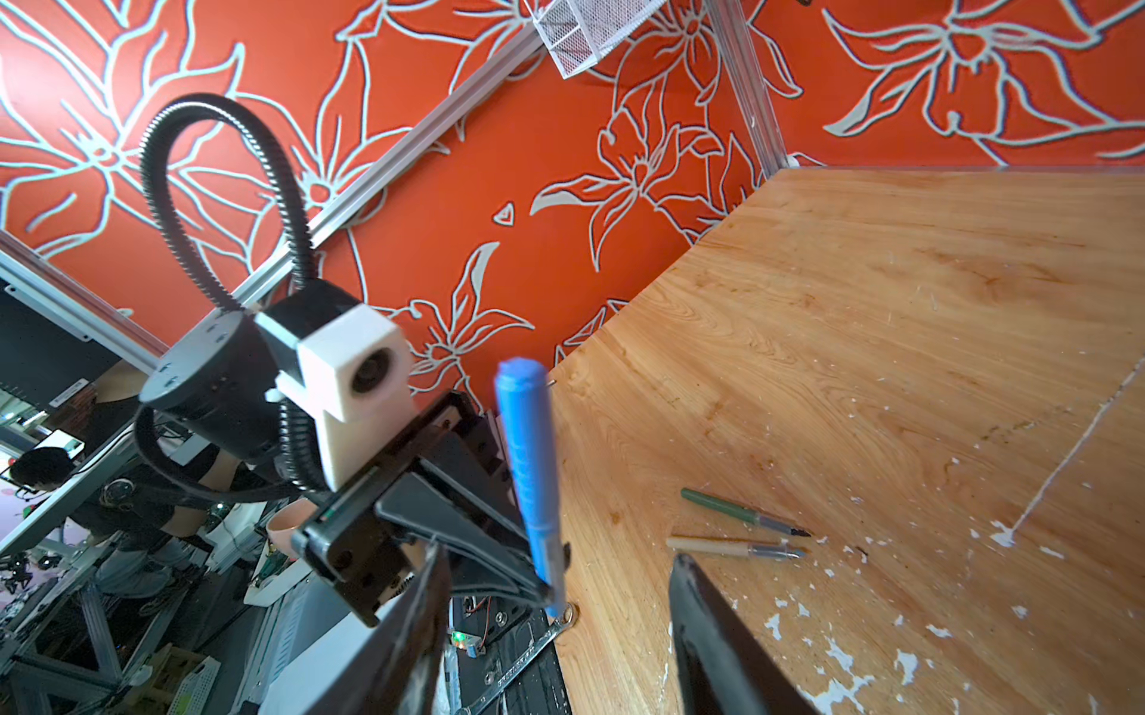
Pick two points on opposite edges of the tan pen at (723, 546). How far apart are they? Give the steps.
Real size ≈ 12.2 cm
Opposite edges: (666, 542), (804, 553)
Apparent size = √((804 − 666)² + (553 − 542)²) = 138 px
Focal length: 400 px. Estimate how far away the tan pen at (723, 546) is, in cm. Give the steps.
Depth = focal length × real size / apparent size = 400 × 12.2 / 138 = 35.4 cm
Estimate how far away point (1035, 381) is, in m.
0.320
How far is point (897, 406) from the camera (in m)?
0.368
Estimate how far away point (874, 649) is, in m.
0.273
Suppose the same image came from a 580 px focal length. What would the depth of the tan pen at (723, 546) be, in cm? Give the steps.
Depth = focal length × real size / apparent size = 580 × 12.2 / 138 = 51.3 cm
